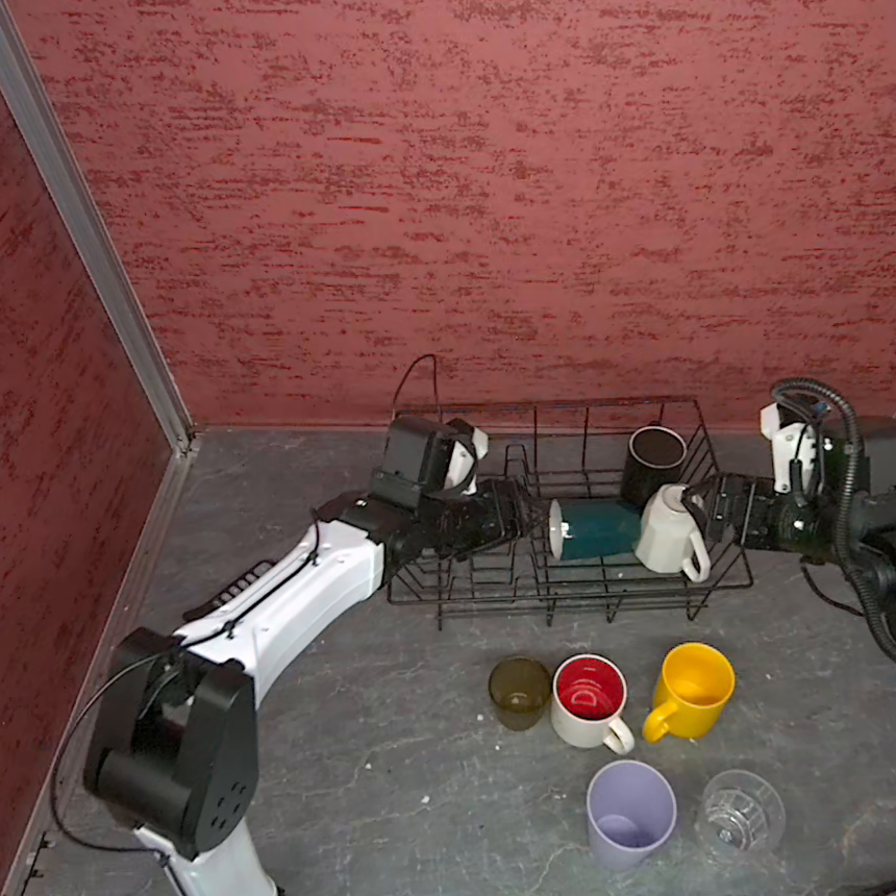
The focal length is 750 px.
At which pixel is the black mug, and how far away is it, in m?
(650, 449), 1.053 m
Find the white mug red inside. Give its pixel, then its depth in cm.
(589, 694), 93.5 cm
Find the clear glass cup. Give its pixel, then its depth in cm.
(741, 814), 84.9 cm
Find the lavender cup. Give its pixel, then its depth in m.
(632, 807), 0.775 m
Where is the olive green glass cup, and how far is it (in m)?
(517, 686), 0.878 m
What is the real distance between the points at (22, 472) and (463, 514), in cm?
52.7
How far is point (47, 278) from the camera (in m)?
0.916
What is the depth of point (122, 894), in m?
0.797
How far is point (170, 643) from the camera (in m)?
0.484
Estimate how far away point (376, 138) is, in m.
0.898
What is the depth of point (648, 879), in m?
0.812
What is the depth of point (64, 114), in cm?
88.5
